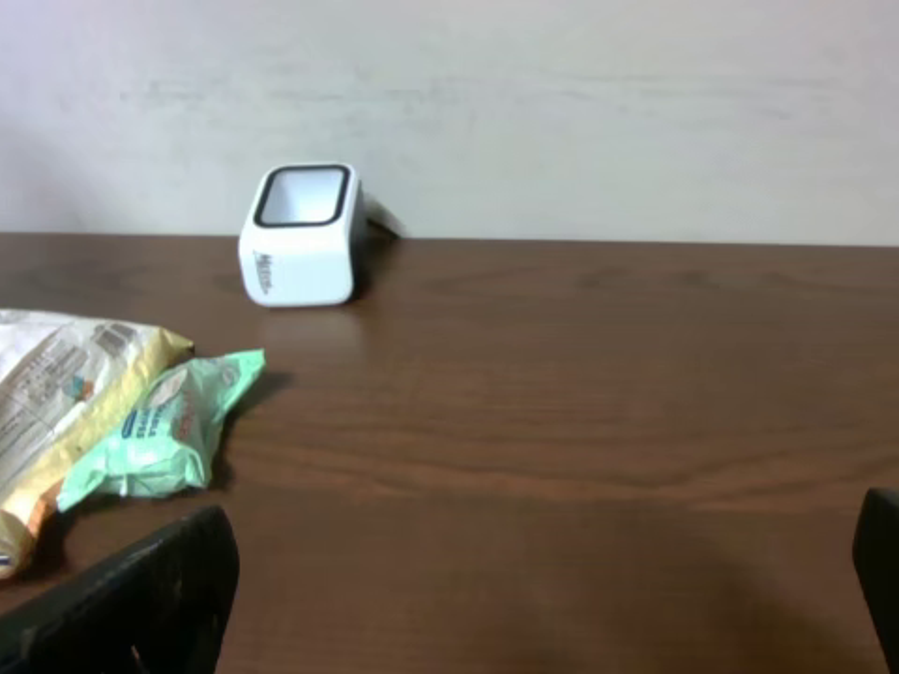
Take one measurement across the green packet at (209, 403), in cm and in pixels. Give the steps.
Actual size ≈ 11.0 cm
Opposite edges: (120, 495), (262, 350)
Size in the image = √((262 - 120)² + (495 - 350)²) = 203 px
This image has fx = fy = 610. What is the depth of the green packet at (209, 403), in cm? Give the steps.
Distance = focal length · actual size / size in the image = 610 · 11.0 / 203 = 33.1 cm
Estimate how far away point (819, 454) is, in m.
0.34
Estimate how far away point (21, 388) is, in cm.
31.6
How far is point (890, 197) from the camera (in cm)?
55.7
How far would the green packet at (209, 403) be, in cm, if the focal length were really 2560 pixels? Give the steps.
Distance = focal length · actual size / size in the image = 2560 · 11.0 / 203 = 138.7 cm
